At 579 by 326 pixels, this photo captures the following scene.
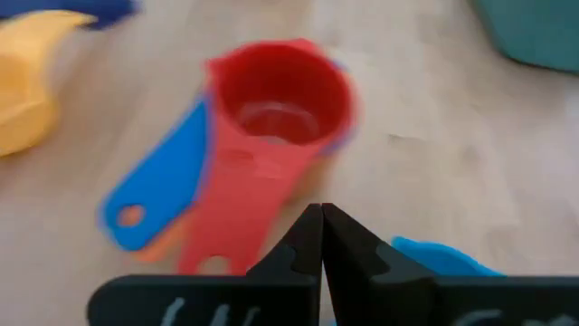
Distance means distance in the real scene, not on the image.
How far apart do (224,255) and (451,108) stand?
233mm

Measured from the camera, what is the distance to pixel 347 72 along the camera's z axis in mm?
256

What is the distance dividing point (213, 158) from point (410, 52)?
0.818ft

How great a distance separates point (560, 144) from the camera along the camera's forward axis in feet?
0.81

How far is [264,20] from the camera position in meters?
0.28

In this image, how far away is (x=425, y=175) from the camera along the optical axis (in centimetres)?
20.8

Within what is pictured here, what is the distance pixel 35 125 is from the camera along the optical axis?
0.540ft

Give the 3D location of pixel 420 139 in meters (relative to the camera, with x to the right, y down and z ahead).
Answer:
(0.100, -0.020, 0.226)

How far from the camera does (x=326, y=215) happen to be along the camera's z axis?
0.09 m

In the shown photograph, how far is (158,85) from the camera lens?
217 millimetres

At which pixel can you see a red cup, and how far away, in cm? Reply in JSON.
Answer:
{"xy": [276, 104], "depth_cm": 17.9}

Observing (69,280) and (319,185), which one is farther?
(319,185)

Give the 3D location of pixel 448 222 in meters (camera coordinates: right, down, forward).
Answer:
(0.102, 0.037, 0.189)

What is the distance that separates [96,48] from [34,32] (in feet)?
0.14

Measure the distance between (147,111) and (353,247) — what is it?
184mm

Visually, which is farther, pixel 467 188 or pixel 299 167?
pixel 467 188

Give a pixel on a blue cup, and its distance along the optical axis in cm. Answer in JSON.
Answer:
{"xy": [158, 190], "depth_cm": 11.9}

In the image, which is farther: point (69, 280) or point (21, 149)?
point (21, 149)

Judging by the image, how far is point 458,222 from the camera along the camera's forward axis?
0.19 meters
